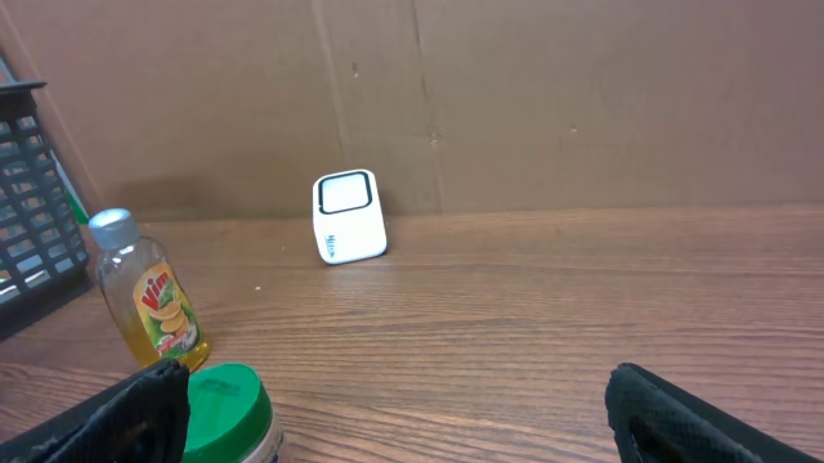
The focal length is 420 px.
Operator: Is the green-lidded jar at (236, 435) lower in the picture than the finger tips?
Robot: Yep.
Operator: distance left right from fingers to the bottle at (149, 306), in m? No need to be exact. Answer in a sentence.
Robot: Centering the tool tip on the bottle at (149, 306) calls for a sideways translation of 0.23m left.
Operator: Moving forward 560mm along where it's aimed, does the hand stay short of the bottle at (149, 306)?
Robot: nope
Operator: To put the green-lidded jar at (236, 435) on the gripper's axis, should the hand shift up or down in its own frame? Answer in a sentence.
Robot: To aim directly at the green-lidded jar at (236, 435), the end effector must shift, in its own frame, down.
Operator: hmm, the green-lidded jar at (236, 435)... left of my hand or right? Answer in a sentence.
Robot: In this image, the green-lidded jar at (236, 435) sits on the gripper's left.
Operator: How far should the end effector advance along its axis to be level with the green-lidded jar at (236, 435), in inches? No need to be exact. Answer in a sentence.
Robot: The approach-axis offset between the TCP and the green-lidded jar at (236, 435) is 3in.
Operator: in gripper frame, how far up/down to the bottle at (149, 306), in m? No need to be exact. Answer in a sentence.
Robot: The up/down move of the end effector in its own frame that lines it up with the bottle at (149, 306) is 0.14m down.
